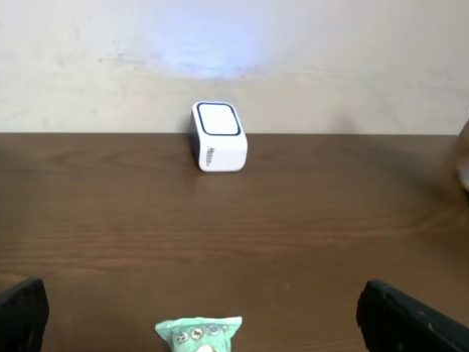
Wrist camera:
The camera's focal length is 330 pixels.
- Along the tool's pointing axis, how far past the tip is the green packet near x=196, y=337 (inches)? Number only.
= 5.5
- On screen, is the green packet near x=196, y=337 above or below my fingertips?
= below
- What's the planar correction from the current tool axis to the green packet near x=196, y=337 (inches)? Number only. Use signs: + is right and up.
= (-0.1, -7.6)
